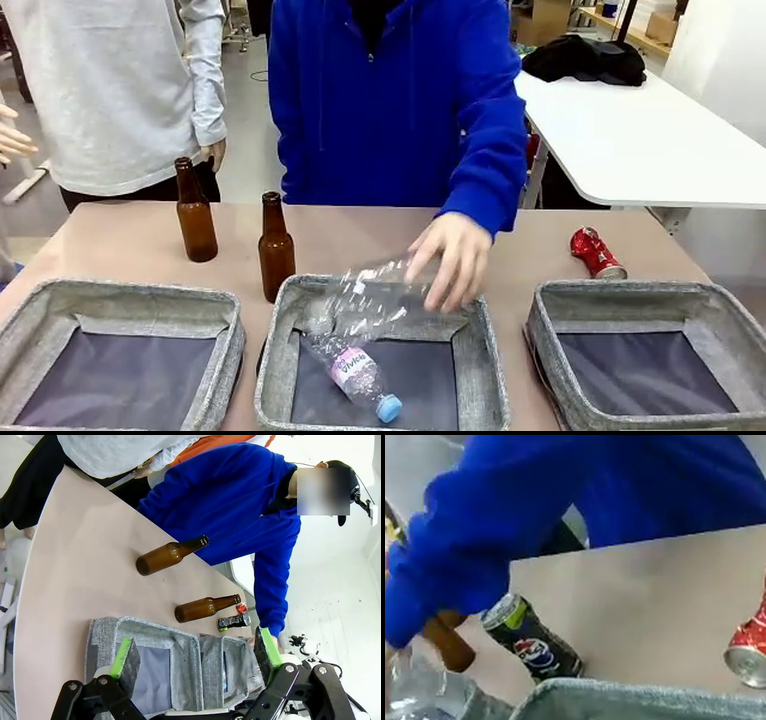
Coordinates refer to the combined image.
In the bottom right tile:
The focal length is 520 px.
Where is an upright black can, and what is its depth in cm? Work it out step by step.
Location: (530, 638)
Opposite edges: (517, 657), (548, 628)
Span in the image = √((548 - 517)² + (657 - 628)²) = 42 px
True span ≈ 4.9 cm
Distance = focal length · true span / span in the image = 520 · 4.9 / 42 = 60.7 cm
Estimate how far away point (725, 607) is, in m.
0.582
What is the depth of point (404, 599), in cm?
55.4
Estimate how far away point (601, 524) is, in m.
0.902
